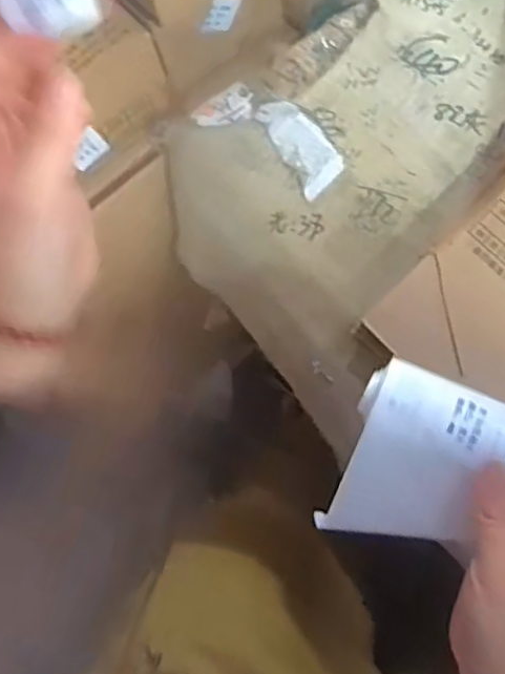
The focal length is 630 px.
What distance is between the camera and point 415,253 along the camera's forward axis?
18.04 inches

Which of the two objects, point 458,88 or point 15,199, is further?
point 458,88

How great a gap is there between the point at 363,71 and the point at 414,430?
0.306 meters

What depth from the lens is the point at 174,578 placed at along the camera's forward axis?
1.796 feet

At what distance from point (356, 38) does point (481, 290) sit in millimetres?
237

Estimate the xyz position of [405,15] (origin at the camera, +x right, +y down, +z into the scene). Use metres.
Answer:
(0.131, -0.274, 0.493)

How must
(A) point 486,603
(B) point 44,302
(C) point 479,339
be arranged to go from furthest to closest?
(C) point 479,339, (A) point 486,603, (B) point 44,302

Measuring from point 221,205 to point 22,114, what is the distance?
0.247 meters

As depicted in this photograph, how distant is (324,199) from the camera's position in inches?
18.60

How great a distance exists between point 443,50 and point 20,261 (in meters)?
0.396

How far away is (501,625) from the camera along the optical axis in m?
0.312

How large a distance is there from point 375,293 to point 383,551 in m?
0.369

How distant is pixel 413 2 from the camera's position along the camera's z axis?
0.495 metres

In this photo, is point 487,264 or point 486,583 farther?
point 487,264

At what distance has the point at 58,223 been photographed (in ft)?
0.886

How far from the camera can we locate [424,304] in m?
0.424

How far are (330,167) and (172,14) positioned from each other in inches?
6.44

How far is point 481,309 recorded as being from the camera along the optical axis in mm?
420

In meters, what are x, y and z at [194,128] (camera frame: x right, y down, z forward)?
(-0.045, -0.164, 0.479)

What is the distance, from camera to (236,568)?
557 mm

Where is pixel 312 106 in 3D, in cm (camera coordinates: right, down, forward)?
(4.8, -18.4, 47.9)

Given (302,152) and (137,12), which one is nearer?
(137,12)

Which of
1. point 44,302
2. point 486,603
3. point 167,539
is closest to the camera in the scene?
point 44,302
